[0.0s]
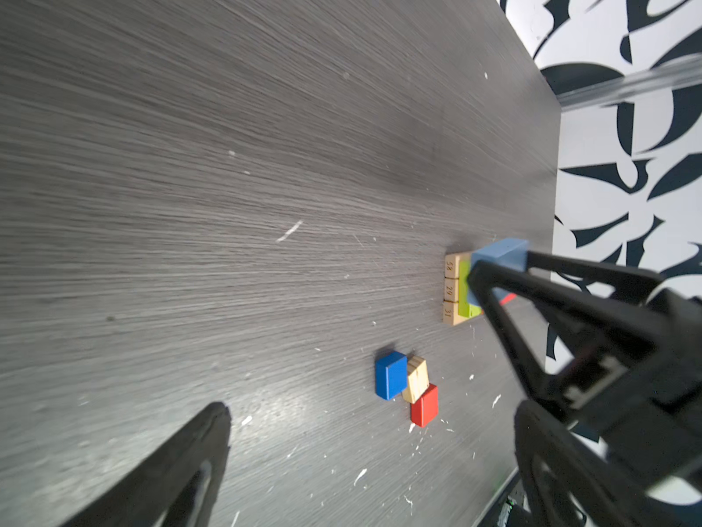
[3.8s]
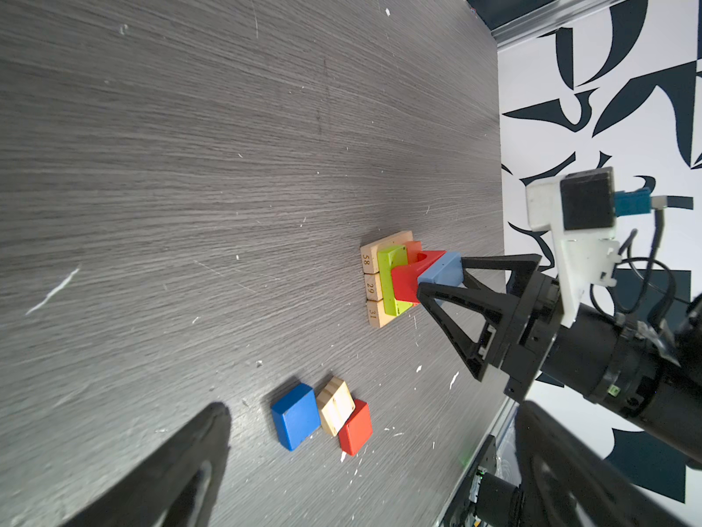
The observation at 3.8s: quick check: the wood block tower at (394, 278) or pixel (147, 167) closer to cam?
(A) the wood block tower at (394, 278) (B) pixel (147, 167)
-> B
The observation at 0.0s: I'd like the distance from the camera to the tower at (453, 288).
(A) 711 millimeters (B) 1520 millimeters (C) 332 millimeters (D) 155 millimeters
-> C
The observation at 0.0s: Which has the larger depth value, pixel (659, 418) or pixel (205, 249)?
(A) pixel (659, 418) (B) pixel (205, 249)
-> B
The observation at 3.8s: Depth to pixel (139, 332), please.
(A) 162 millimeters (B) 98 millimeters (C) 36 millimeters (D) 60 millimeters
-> A
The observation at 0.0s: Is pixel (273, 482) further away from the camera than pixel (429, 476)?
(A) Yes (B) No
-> B
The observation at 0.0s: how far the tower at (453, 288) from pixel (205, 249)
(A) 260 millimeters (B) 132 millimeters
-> A
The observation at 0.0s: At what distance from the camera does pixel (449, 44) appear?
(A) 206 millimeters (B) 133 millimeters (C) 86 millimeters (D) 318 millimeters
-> D
